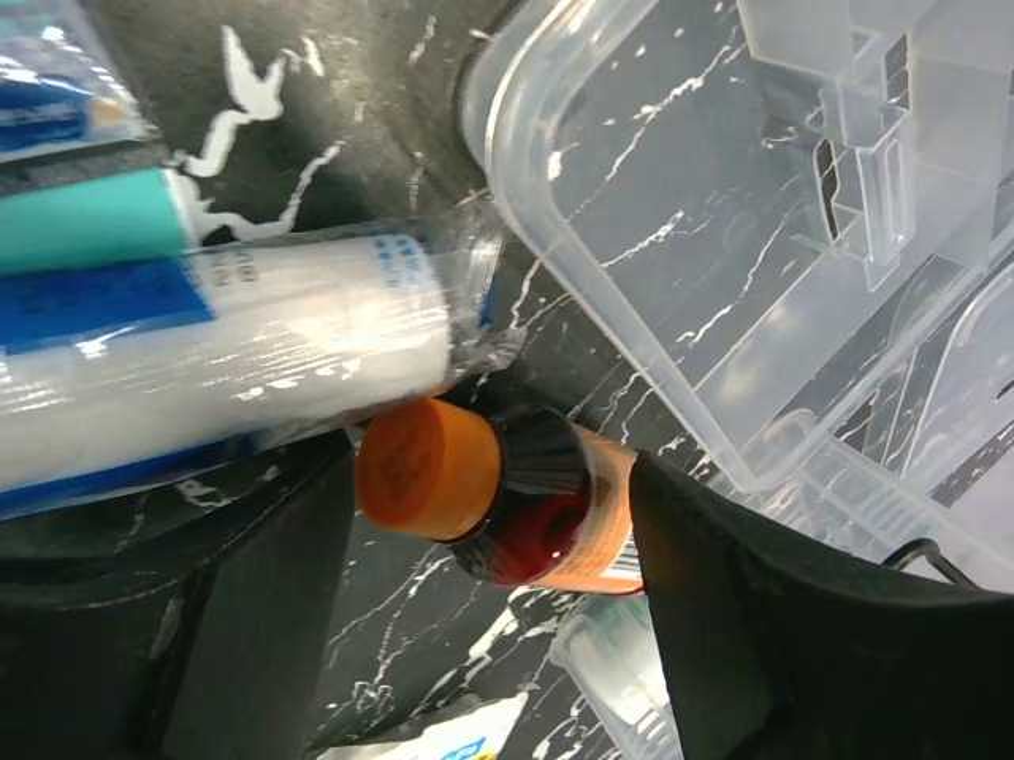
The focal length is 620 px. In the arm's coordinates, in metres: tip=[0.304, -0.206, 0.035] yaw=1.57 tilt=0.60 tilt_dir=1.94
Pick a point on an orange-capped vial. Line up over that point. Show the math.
Orange-capped vial: at (518, 490)
Where the gripper would land: (488, 463)
Gap right in the image ≈ -0.003 m
Gap up in the image ≈ 0.007 m, after correcting for the viewing angle (in raw pixels, the point is below the landing spot)
Image right, in the arm's axes = (cos(yaw), sin(yaw)) = (cos(1.57), sin(1.57)) = (0.001, 1.000)
Image up, in the arm's axes = (-sin(yaw), cos(yaw)) = (-1.000, 0.001)
Move = gap right × image right + gap up × image up = -0.003 × (0.001, 1.000) + 0.007 × (-1.000, 0.001) = (-0.007, -0.003) m
New position = tip + move = (0.304, -0.206) + (-0.007, -0.003) = (0.297, -0.209) m
Distance to move = √((-0.007)² + (-0.003)²) = 0.008 m
Lined up to begin with (within 0.02 m)? 0.008 < 0.02, so yes
